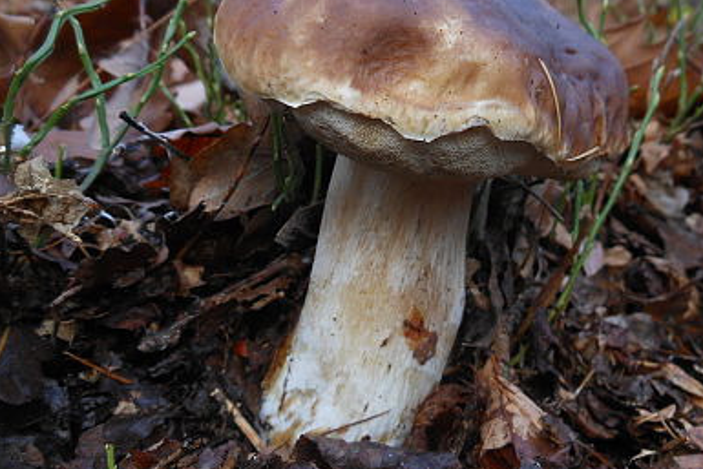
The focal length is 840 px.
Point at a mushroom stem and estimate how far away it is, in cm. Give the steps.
Position in the image: (375, 309)
Edges: (327, 429), (422, 177)
Span in pixels = √((422 − 327)² + (429 − 177)²) = 269 px
True span ≈ 7.1 cm
Depth = focal length × true span ÷ span in pixels = 840 × 7.1 ÷ 269 = 22.2 cm
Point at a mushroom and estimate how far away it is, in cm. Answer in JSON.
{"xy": [402, 146], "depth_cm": 18.6}
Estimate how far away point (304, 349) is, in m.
0.224
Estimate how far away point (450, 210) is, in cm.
22.3
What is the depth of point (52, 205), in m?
0.198
